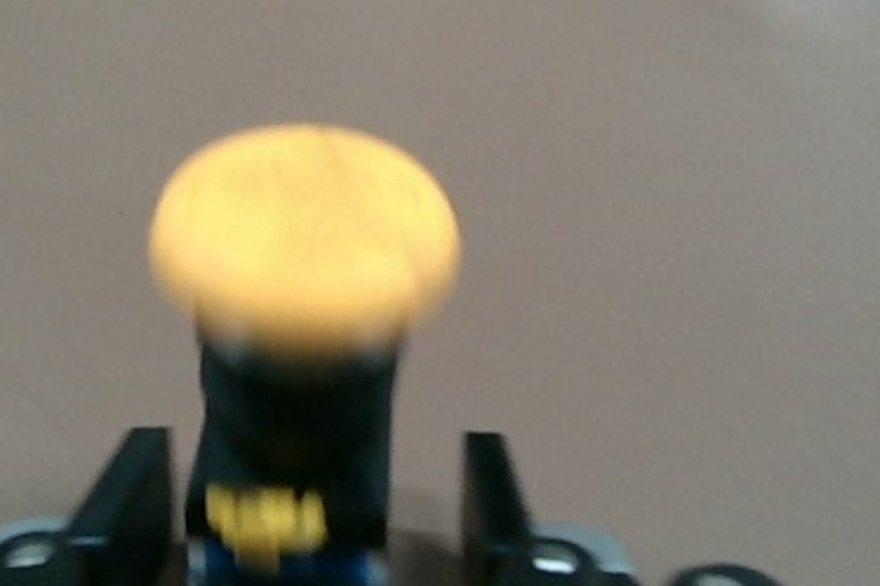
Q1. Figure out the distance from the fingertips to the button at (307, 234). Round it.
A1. The button at (307, 234) is located 8 centimetres from the end effector's fingertips.

